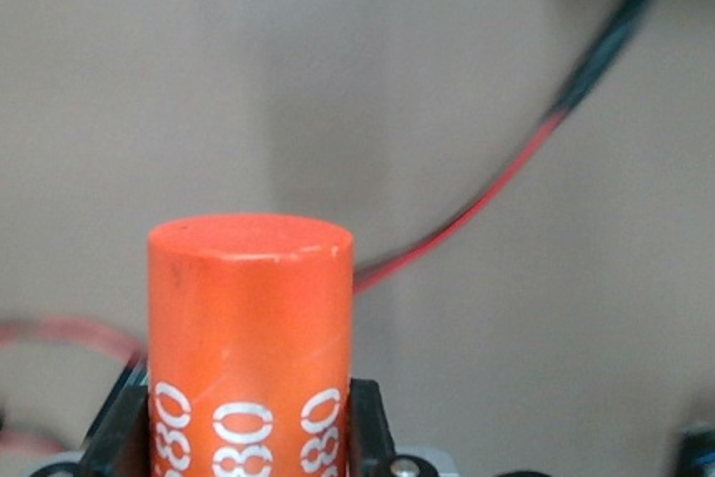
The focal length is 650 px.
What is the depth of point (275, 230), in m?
0.155
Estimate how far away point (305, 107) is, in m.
0.257
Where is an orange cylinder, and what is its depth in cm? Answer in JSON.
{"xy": [250, 290], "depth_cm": 12.7}
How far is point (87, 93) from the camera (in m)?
0.265
